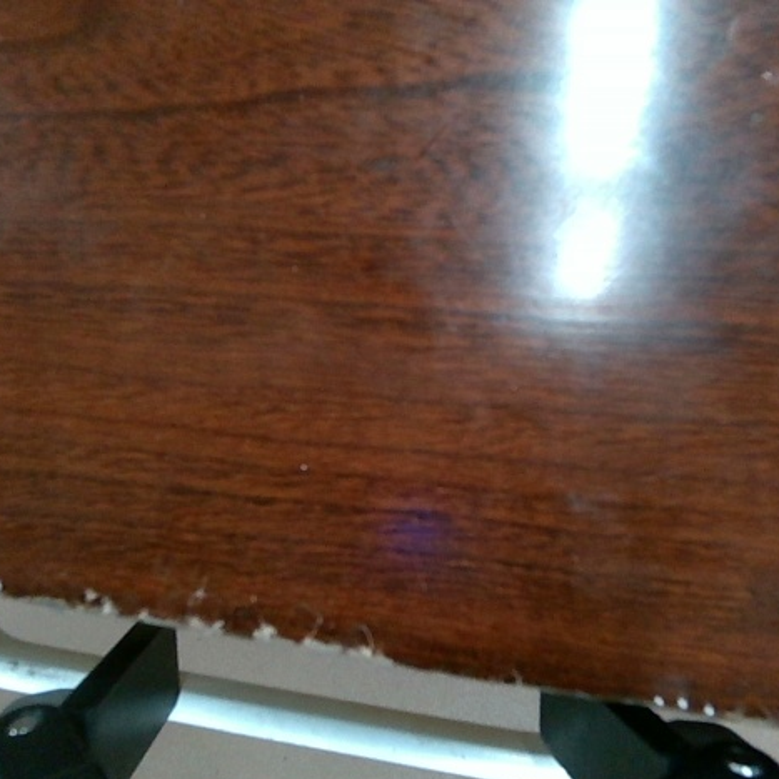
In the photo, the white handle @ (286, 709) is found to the left of the gripper.
